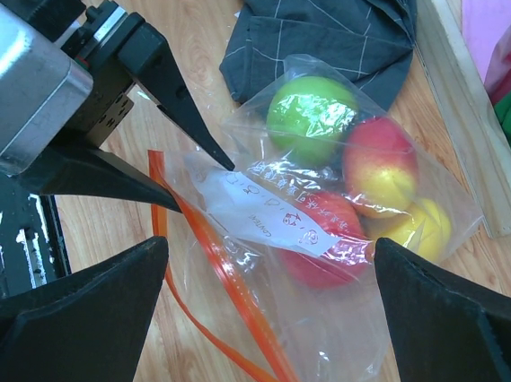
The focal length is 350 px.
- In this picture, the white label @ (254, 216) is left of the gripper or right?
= left
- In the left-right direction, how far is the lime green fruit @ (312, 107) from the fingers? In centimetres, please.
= right 2.8
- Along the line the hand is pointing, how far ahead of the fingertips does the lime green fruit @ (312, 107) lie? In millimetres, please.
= 156
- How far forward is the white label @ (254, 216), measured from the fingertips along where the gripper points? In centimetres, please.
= 6.9
